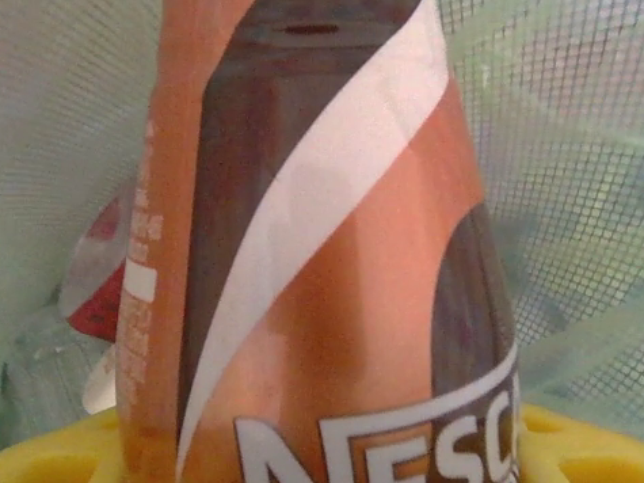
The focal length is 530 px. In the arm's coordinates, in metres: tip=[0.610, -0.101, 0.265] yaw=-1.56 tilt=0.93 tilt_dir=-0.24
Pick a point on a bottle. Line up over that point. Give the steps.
Bottle: pixel (319, 388)
Going straight down, the gripper lands at: (328, 428)
Offset right in the picture ~ -0.015 m
Offset up in the picture ~ 0.001 m
Picture right, in the arm's axes = (cos(yaw), sin(yaw)) = (cos(-1.56), sin(-1.56)) = (0.011, -1.000)
Picture up, in the arm's axes = (-sin(yaw), cos(yaw)) = (1.000, 0.011)
Move = offset right * picture right + offset up * picture up = -0.015 * (0.011, -1.000) + 0.001 * (1.000, 0.011) = (0.001, 0.015) m
Goal = tip + move = (0.610, -0.101) + (0.001, 0.015) = (0.611, -0.086) m
Length of the move = sqrt(0.001**2 + 0.015**2) = 0.015 m
Already lined up (within 0.02 m)? 0.015 < 0.02, so yes
